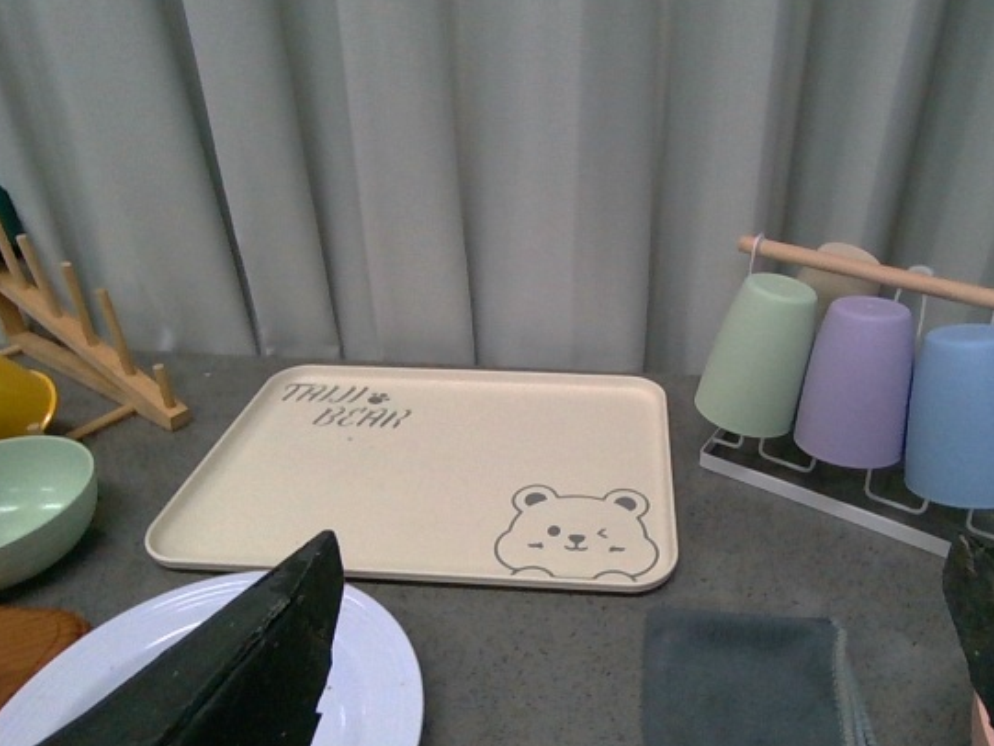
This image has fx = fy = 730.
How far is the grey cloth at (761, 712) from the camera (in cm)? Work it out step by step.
Physical span ≈ 12.3 cm
Opposite edges: (642, 712), (866, 712)
Span in the image = 866 − 642 = 224 px
Distance from the camera = focal length × physical span / span in the image = 730 × 12.3 / 224 = 40.1 cm
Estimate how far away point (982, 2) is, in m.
0.594
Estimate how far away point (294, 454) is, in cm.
62.5
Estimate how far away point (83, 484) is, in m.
0.528
